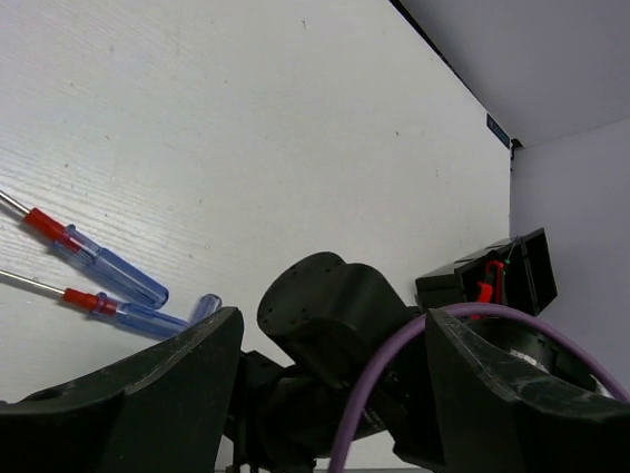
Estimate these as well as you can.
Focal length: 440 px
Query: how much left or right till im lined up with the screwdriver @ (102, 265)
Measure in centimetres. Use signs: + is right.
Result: -18.8
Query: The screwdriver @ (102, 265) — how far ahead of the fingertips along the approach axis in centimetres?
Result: 13.6
